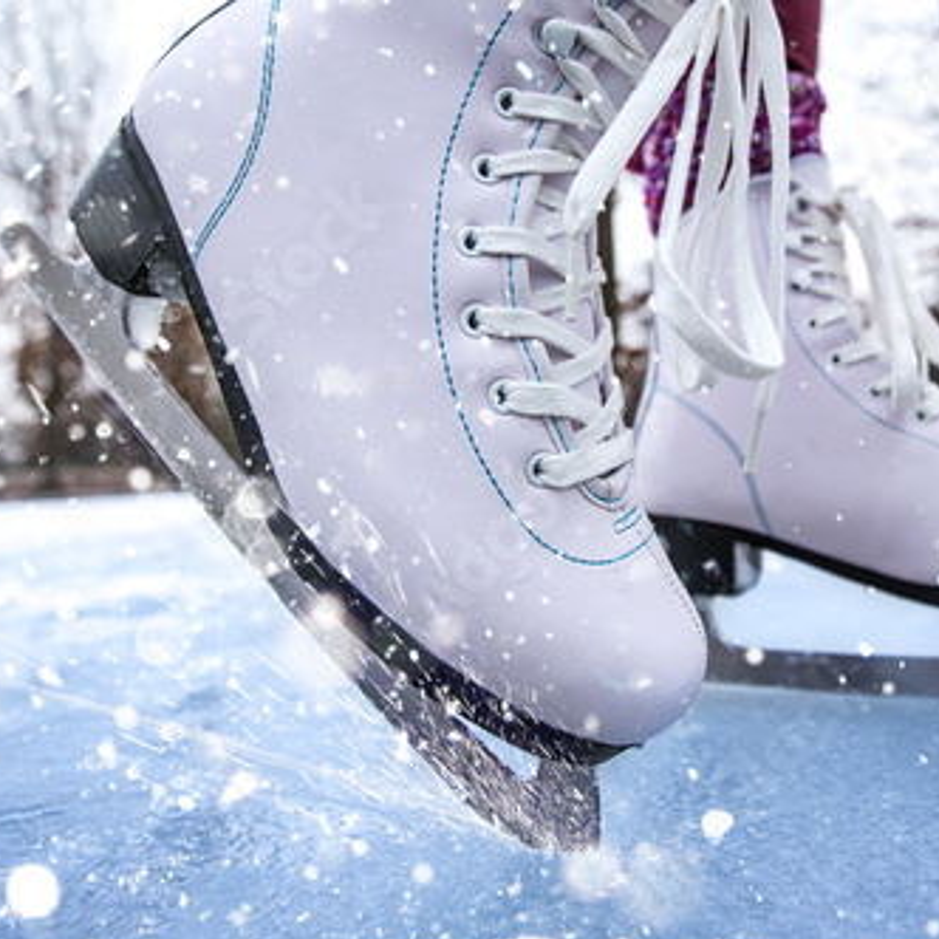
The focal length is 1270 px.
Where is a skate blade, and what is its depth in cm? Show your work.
Location: (253, 535)
Edges: (4, 236), (558, 847)
Span in the image = sqrt((558 - 4)**2 + (847 - 236)**2) = 825 px
True span ~ 25.3 cm
Depth = focal length * true span / span in the image = 1270 * 25.3 / 825 = 38.9 cm
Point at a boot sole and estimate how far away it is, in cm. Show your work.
Location: (168, 270)
Edges: (89, 179), (564, 762)
Span in the image = sqrt((564 - 89)**2 + (762 - 179)**2) = 752 px
True span ~ 24.0 cm
Depth = focal length * true span / span in the image = 1270 * 24.0 / 752 = 40.5 cm
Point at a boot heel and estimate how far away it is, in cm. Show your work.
Location: (128, 222)
Edges: (111, 140), (151, 295)
Span in the image = sqrt((151 - 111)**2 + (295 - 140)**2) = 160 px
True span ~ 5.2 cm
Depth = focal length * true span / span in the image = 1270 * 5.2 / 160 = 41.3 cm
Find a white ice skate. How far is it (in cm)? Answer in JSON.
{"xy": [920, 496], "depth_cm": 51.7}
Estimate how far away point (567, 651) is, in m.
0.350
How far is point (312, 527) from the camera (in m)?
0.382
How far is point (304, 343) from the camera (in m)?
0.386
